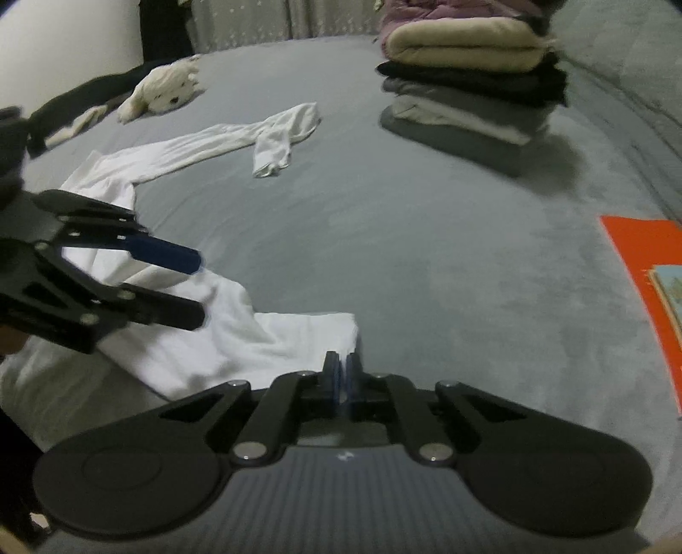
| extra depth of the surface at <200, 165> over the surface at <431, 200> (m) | 0.084 |
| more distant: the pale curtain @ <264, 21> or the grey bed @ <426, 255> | pale curtain |
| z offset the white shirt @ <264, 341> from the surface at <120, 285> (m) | 0.051 |
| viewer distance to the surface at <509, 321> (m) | 0.200 |
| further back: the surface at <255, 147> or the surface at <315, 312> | surface at <255, 147> |
